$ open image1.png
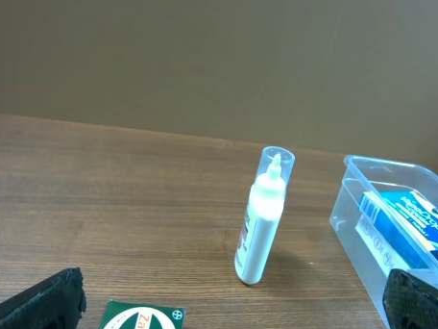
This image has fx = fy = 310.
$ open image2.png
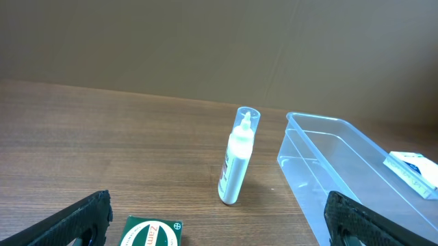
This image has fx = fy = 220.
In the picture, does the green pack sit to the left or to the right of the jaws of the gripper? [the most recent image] Left.
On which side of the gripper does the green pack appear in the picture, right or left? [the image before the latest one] Left.
